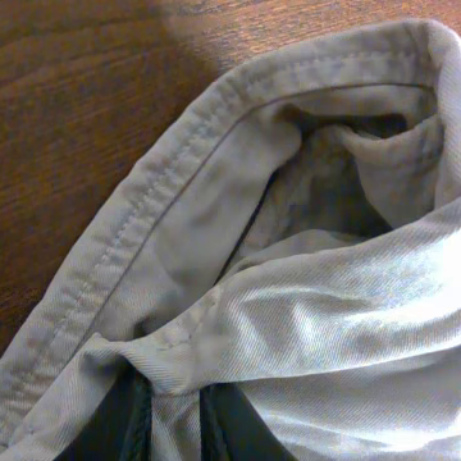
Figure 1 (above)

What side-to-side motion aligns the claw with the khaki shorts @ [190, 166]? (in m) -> right by 0.004 metres
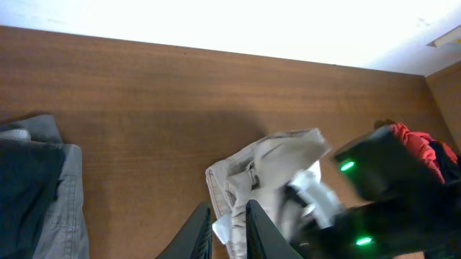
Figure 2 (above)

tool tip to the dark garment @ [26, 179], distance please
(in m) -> approximately 0.277 metres
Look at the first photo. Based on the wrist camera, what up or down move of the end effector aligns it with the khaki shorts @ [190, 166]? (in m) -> up by 0.038 metres
